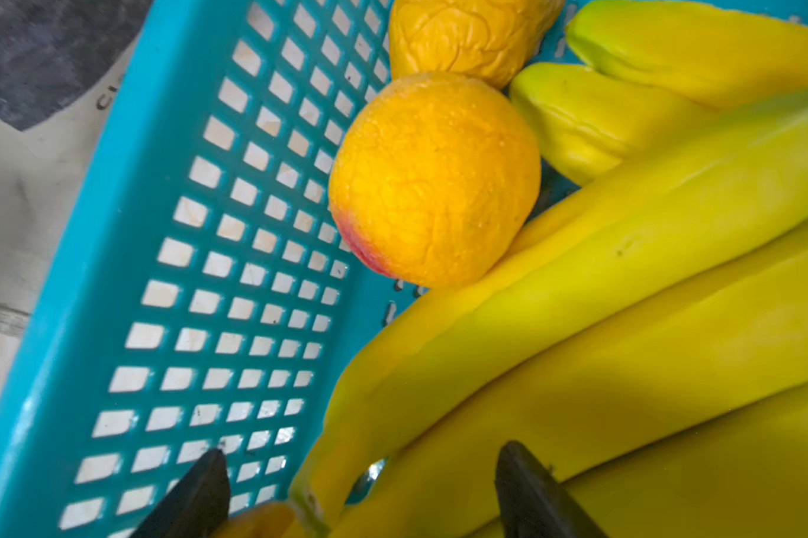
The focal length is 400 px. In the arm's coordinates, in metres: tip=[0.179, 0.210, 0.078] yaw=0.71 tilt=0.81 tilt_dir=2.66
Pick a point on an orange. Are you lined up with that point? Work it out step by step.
Orange: at (435, 174)
Going straight down, the gripper lands at: (387, 446)
Offset right in the picture ≈ 0.022 m
Offset up in the picture ≈ 0.067 m
Picture right, in the arm's axes = (cos(yaw), sin(yaw)) = (cos(0.71), sin(0.71)) = (0.758, 0.652)
Picture up, in the arm's axes = (-sin(yaw), cos(yaw)) = (-0.652, 0.758)
Move = offset right × picture right + offset up × picture up = 0.022 × (0.758, 0.652) + 0.067 × (-0.652, 0.758) = (-0.027, 0.065) m
Target = tip + move = (0.179, 0.210) + (-0.027, 0.065) = (0.152, 0.275) m
Length of the move = √((-0.027)² + 0.065²) = 0.070 m
Lined up (within 0.02 m)? 0.070 ≥ 0.02, so no
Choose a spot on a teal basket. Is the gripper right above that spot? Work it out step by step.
Teal basket: at (210, 305)
Going straight down, the gripper lands at: (387, 446)
Offset right in the picture ≈ -0.045 m
Offset up in the picture ≈ 0.038 m
Picture right, in the arm's axes = (cos(yaw), sin(yaw)) = (cos(0.71), sin(0.71)) = (0.758, 0.652)
Picture up, in the arm's axes = (-sin(yaw), cos(yaw)) = (-0.652, 0.758)
Move = offset right × picture right + offset up × picture up = -0.045 × (0.758, 0.652) + 0.038 × (-0.652, 0.758) = (-0.059, -0.001) m
Target = tip + move = (0.179, 0.210) + (-0.059, -0.001) = (0.120, 0.209) m
Length of the move = √((-0.059)² + (-0.001)²) = 0.059 m
Lined up (within 0.02 m)? 0.059 ≥ 0.02, so no
